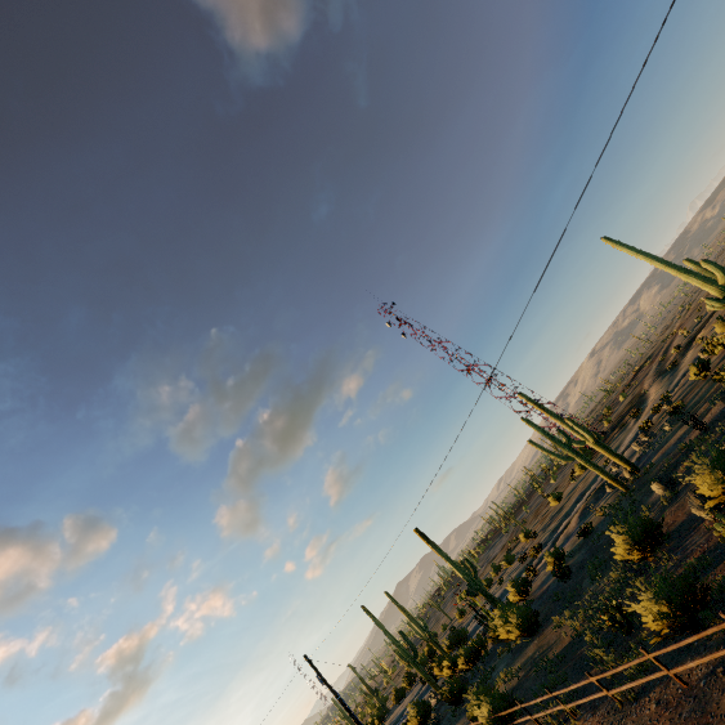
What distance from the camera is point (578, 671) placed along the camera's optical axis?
47.2ft

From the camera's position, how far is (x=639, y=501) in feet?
77.8

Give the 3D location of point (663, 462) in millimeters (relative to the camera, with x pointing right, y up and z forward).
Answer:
(18977, -6394, 25232)

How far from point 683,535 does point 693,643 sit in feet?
22.1

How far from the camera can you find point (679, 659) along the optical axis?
9686 mm

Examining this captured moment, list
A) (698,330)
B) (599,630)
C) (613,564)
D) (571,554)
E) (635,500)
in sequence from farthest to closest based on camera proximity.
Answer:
(698,330) > (571,554) > (635,500) > (613,564) > (599,630)

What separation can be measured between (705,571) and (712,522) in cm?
286

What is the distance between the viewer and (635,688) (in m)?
10.5

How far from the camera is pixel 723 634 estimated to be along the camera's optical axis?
9.00 m

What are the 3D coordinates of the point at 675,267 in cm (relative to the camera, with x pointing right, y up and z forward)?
(1709, 510, 2232)

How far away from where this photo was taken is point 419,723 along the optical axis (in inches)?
1130

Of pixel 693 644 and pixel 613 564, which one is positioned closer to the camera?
pixel 693 644

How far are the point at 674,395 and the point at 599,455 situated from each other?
94.7 ft

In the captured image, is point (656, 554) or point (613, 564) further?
point (613, 564)

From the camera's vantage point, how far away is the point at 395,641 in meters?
33.0

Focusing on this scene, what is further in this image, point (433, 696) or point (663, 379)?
point (663, 379)

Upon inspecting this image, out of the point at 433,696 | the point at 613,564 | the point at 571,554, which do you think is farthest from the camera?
the point at 433,696

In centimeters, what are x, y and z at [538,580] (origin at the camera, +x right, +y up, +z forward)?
(1409, -1739, 3172)

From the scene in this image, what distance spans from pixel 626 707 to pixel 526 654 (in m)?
13.1

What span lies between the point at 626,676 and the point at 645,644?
1.12 metres

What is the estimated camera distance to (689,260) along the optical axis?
22.7 m

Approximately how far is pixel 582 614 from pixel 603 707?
7.32 metres

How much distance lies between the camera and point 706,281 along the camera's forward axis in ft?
70.7
